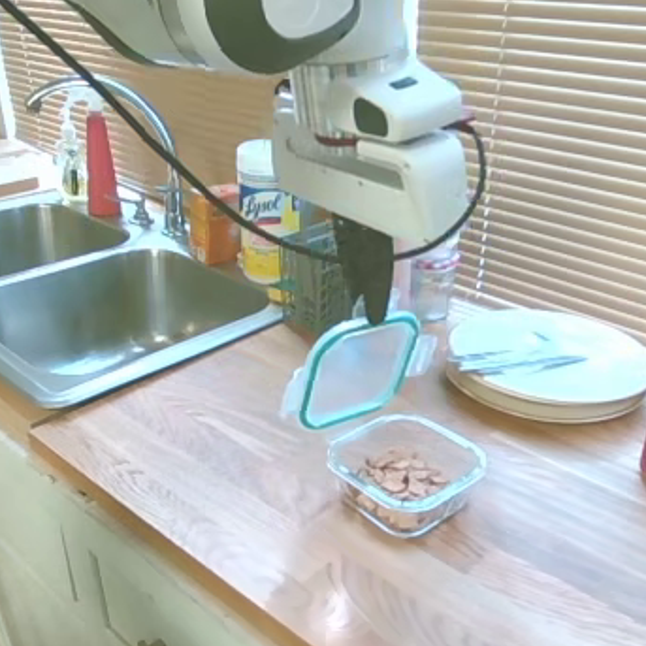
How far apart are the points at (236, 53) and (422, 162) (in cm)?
13.9
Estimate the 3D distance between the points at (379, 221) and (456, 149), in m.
0.083
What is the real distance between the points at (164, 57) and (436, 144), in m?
0.188
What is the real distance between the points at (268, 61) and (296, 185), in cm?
19.7
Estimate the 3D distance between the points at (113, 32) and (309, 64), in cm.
13.2
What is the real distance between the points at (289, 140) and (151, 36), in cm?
16.7
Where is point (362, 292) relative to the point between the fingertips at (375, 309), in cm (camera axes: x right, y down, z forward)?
-1.3, -1.3, -1.7
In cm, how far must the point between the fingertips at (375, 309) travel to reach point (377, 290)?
2.9
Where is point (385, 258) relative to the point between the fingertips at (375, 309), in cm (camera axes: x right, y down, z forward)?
0.5, -3.8, -4.3
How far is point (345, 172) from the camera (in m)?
0.565
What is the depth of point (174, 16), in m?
0.431
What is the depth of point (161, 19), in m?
0.444
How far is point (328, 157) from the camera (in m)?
0.578
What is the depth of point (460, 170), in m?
0.506
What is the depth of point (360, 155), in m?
0.544
